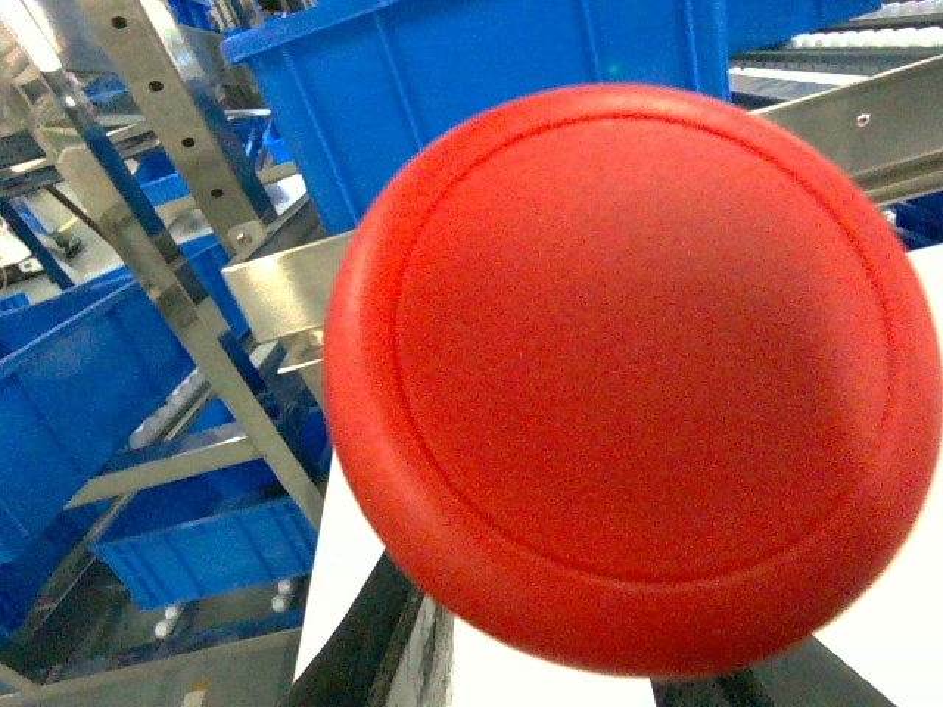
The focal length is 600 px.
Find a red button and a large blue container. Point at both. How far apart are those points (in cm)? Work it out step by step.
Red button: at (634, 376), depth ≈ 6.2 cm
Large blue container: at (486, 75), depth ≈ 41.2 cm
Offset across the image ≈ 20.5 cm
Depth offset = 41.2 − 6.2 = 35.0 cm
Straight-line distance = √(offset across the image² + depth offset²) = √(20.5² + 35.0²) = 40.6 cm
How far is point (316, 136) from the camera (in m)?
0.432
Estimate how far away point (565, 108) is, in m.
0.071
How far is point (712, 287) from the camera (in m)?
0.063
